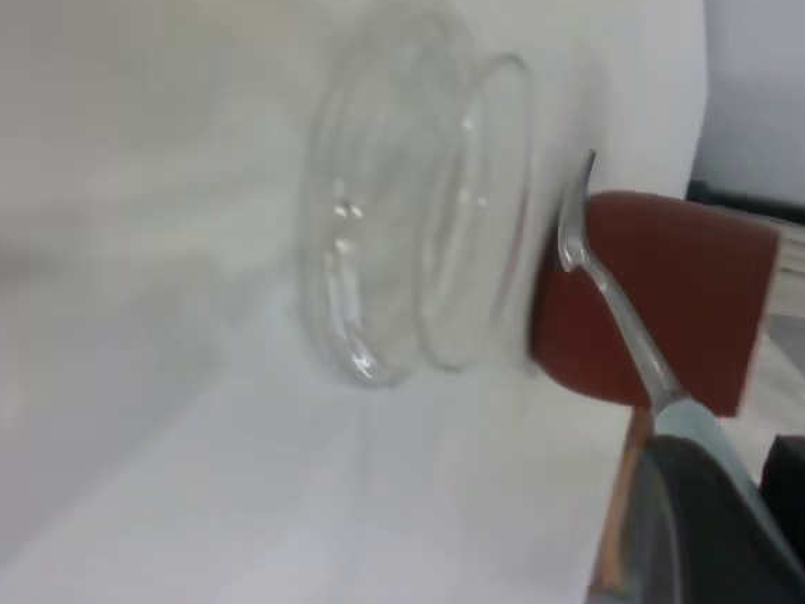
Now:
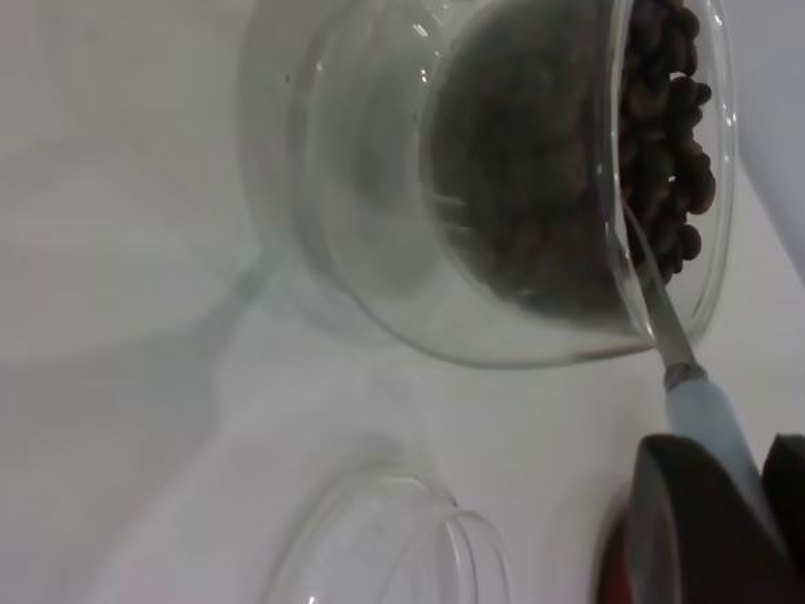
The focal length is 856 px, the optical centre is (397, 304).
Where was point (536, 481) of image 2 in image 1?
[523, 126]
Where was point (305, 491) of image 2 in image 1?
[366, 0]
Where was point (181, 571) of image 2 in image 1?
[260, 16]
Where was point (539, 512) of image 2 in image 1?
[519, 160]
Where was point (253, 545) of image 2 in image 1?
[319, 32]
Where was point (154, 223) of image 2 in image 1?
out of view
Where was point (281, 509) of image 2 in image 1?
[346, 6]
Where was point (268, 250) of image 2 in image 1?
out of view
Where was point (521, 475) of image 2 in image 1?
[515, 111]
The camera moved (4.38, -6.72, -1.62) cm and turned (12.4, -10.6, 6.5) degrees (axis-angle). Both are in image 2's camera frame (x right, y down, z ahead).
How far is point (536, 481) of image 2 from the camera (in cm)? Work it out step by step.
Same point in image 1: (523, 126)
Lens distortion: small
With the camera's turn undone = (523, 126) rotated by (-12.4, 10.6, -6.5) degrees = (675, 288)
Disparity in y = 288 − 481 = -193 px
Pixels from centre = 288 − 304 = -16 px
Depth = (focal length × move down − pixels from centre × move ahead) ÷ disparity = (856 × (-6.72) − (-16) × (-1.62)) ÷ (-193) = (-5752.32 − 25.92) ÷ (-193) = -5778.24 ÷ (-193) = 29.9 cm
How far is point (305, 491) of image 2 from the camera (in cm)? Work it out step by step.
Same point in image 1: (366, 0)
Lens distortion: small
With the camera's turn undone = (366, 0) rotated by (-12.4, 10.6, -6.5) degrees = (500, 192)
Disparity in y = 192 − 491 = -299 px
Pixels from centre = 192 − 304 = -112 px
Depth = (focal length × move down − pixels from centre × move ahead) ÷ disparity = (856 × (-6.72) − (-112) × (-1.62)) ÷ (-299) = (-5752.32 − 181.44) ÷ (-299) = -5933.76 ÷ (-299) = 19.8 cm
